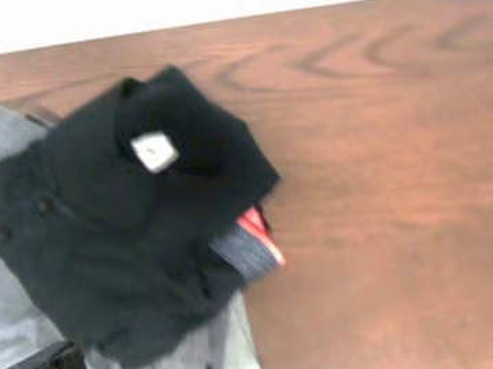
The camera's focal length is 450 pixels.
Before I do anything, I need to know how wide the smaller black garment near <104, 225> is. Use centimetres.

approximately 22.7 cm

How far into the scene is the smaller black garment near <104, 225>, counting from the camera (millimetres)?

approximately 355 mm

